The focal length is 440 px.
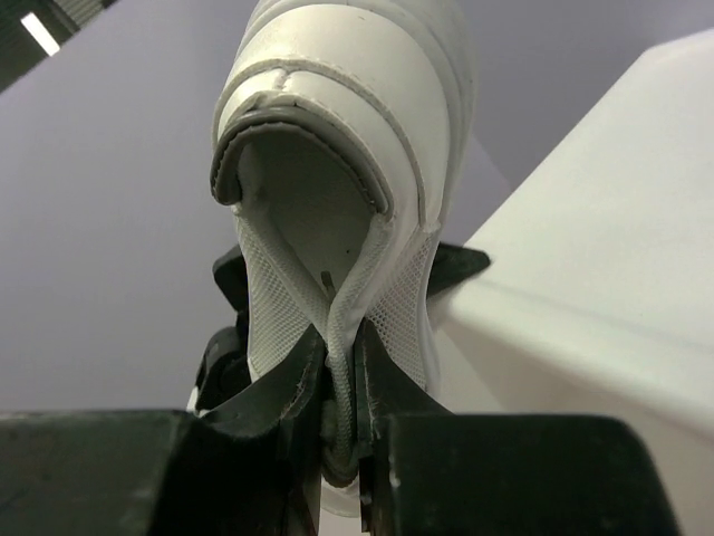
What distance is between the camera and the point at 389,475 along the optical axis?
3.1 centimetres

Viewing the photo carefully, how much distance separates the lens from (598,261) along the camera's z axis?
0.286 metres

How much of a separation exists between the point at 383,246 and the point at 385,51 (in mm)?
51

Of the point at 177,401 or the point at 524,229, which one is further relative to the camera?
the point at 177,401

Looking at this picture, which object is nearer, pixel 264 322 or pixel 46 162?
pixel 264 322

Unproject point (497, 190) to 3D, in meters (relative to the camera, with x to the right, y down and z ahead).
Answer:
(0.266, -0.156, 0.851)

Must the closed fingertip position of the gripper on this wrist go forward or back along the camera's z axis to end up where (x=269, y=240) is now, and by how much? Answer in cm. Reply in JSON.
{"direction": "back", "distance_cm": 2.2}

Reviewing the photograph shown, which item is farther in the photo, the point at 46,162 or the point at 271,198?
the point at 46,162

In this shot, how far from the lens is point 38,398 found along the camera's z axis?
645mm

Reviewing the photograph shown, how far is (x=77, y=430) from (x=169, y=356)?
2.356ft

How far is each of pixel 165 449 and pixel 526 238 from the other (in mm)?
361

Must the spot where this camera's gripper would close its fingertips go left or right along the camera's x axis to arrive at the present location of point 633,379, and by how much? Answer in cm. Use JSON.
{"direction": "right", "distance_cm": 13.9}

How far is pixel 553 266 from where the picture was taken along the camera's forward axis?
0.311 meters

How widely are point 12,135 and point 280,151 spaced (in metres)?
0.648

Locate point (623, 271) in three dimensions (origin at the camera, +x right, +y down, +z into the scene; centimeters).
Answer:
(16.0, 0.0, 26.5)

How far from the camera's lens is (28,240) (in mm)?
601

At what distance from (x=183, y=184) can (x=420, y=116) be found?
0.601 m

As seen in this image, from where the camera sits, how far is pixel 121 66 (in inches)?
23.42

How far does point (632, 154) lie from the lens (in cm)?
34.6

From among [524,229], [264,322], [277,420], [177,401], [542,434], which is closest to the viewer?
[542,434]

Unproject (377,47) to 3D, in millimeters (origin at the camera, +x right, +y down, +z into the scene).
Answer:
(5, -58, 114)

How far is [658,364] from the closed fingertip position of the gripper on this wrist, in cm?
16.3

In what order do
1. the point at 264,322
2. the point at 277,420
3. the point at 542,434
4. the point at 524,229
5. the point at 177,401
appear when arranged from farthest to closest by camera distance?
the point at 177,401
the point at 524,229
the point at 264,322
the point at 277,420
the point at 542,434

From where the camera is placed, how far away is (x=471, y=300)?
34.5cm

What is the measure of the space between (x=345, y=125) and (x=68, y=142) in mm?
645

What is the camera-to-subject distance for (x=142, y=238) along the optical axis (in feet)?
2.108

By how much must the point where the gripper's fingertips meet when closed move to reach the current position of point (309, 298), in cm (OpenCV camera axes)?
(-0.9, -1.1, -2.0)
